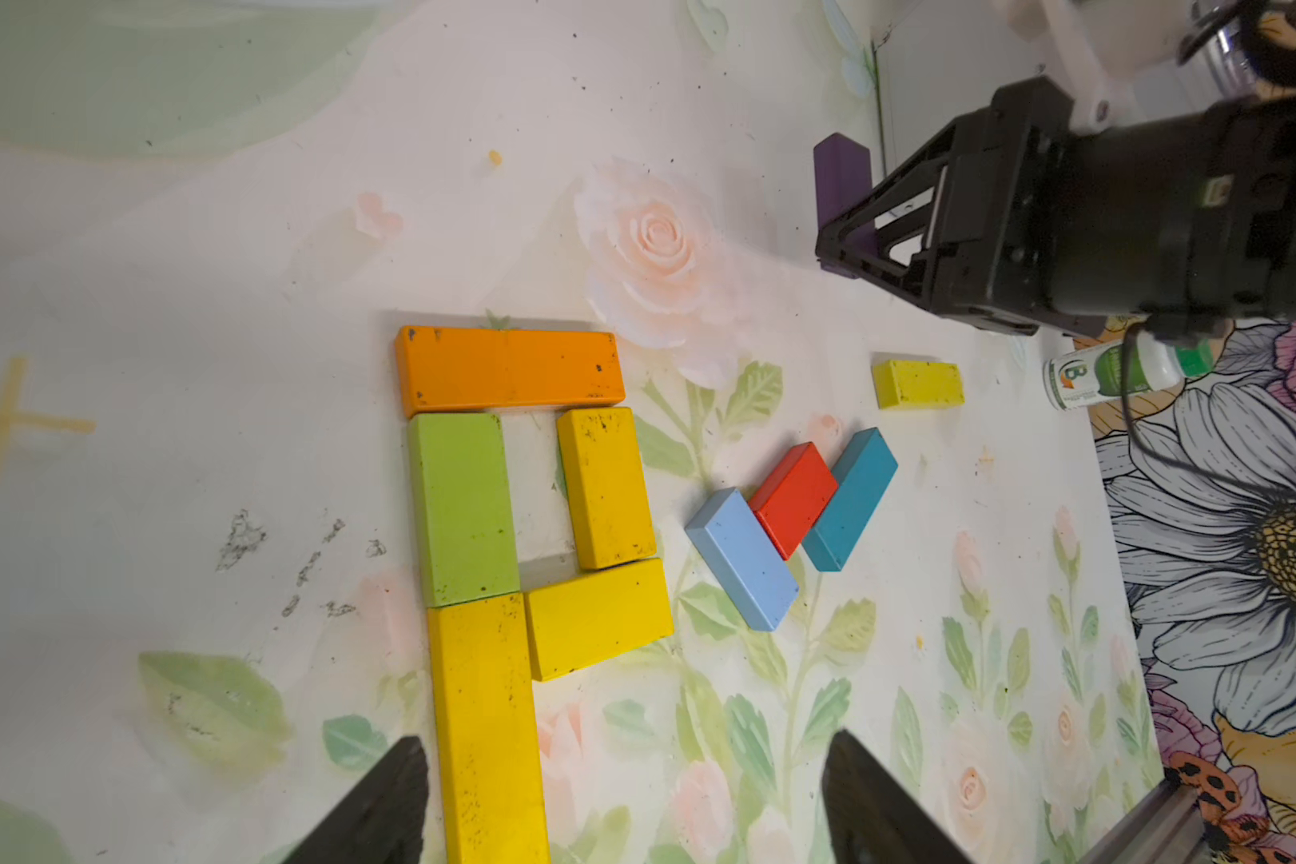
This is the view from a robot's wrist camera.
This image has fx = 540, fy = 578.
What is the distance between the camera and the orange block at (510,368)? Around 20.1 centimetres.
The green block at (463,508) length? Around 6.0 centimetres.
In terms of depth, which comes first from the camera: the teal block at (851,498) or the light blue block at (741,558)? The light blue block.
which one is more distant the red block at (793,498) or the green block at (463,508) The red block.
Estimate the green block at (463,508)'s real width, not how big it looks in the image. Around 3.1 centimetres.
To grasp the red block at (793,498), what opening width is needed? Around 3.5 centimetres.
Report the depth value at the long yellow block at (490,756). Around 17.3 centimetres.
